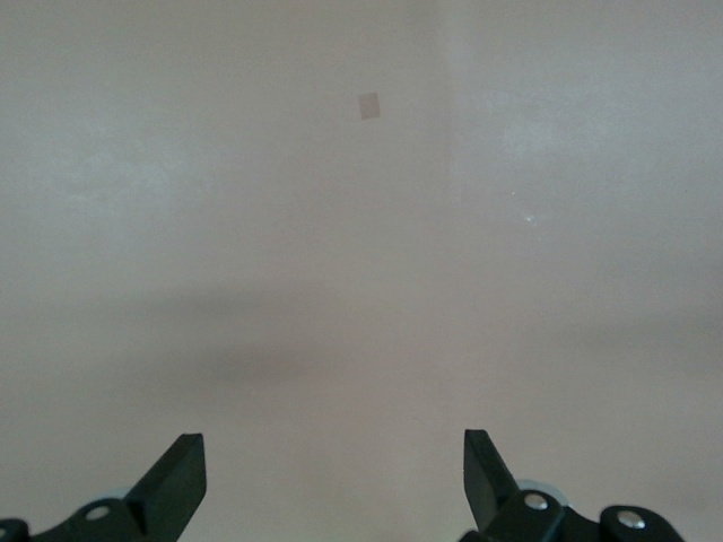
What's the camera depth reading for the spot at pixel (421, 113)?
Maybe 21.2 in.
How far is it from the spot at pixel (310, 281) over to the spot at pixel (112, 439)?
Best guess: 14.5 in.
From the camera, how far is the spot at pixel (374, 221)?
Roughly 22.1 in from the viewpoint.
what is distance of the spot at pixel (567, 481) to the camera
24.3 in.
